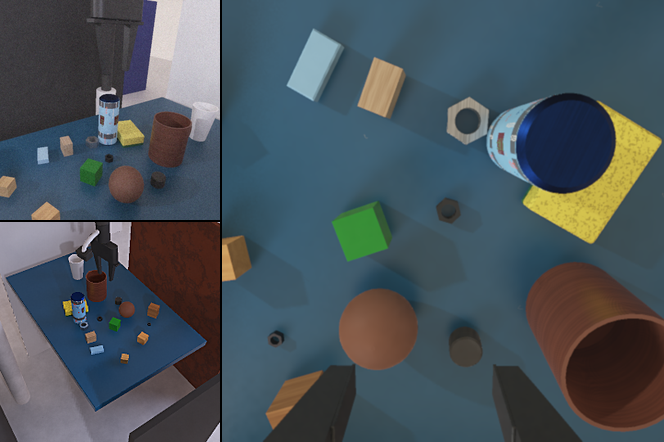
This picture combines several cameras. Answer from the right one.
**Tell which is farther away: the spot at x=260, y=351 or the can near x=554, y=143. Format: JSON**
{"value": "spot at x=260, y=351"}

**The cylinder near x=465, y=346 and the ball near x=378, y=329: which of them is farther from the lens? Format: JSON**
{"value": "cylinder"}

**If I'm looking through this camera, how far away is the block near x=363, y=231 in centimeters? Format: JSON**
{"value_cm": 32.3}

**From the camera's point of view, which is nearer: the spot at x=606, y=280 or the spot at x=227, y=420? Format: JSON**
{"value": "spot at x=606, y=280"}

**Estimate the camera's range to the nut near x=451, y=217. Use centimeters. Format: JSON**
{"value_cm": 34.8}

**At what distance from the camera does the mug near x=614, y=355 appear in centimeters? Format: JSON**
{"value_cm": 35.4}

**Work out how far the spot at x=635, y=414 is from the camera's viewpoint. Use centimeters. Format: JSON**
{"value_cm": 29.2}

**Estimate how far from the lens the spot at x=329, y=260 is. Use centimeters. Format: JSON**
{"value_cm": 36.5}

